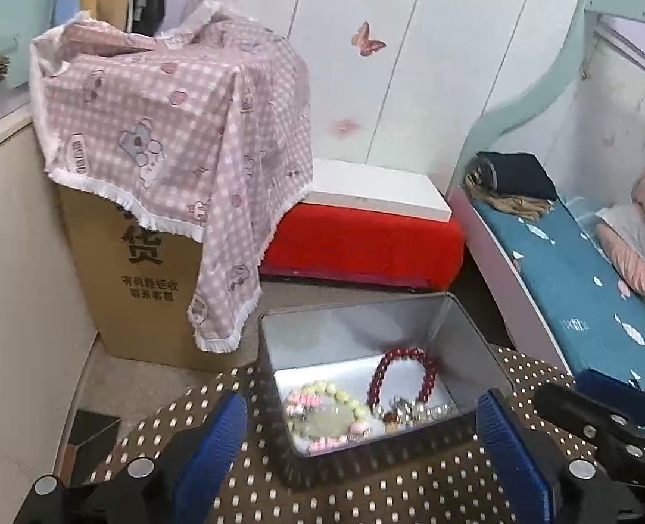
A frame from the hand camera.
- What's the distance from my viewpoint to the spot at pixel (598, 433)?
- Roughly 10.4 cm.
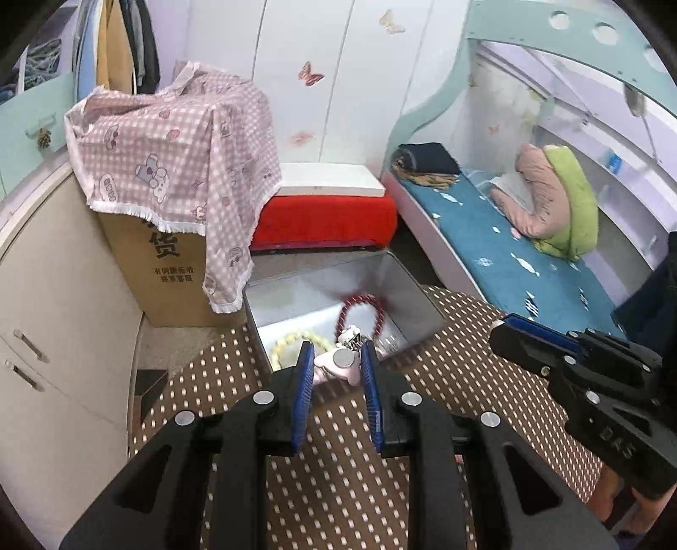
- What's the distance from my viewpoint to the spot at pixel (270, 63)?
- Roughly 87.1 cm.
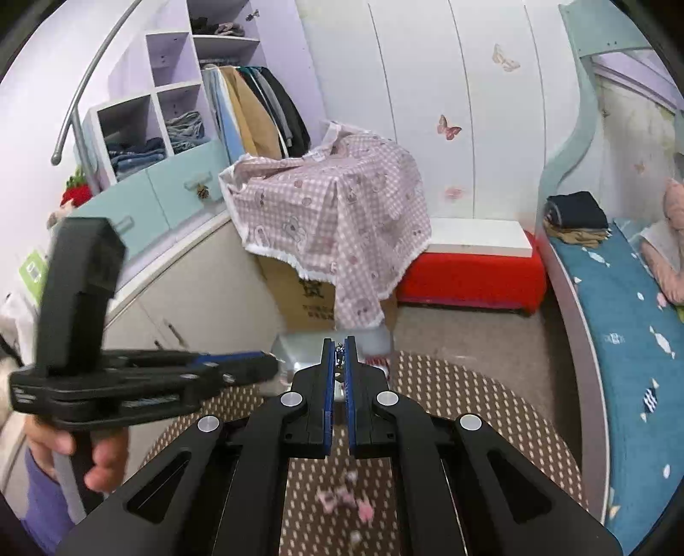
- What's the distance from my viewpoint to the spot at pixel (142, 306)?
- Roughly 61.0 cm.
